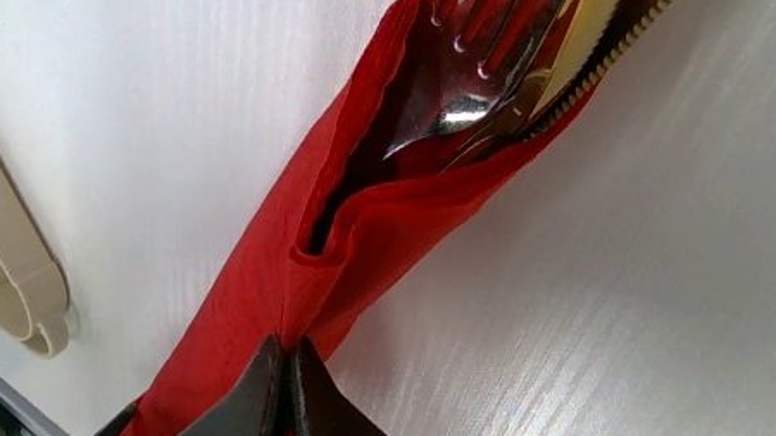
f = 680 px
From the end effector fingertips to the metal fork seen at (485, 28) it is 76 mm.
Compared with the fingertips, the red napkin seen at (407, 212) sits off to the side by 23 mm right.
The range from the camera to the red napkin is 122 mm.
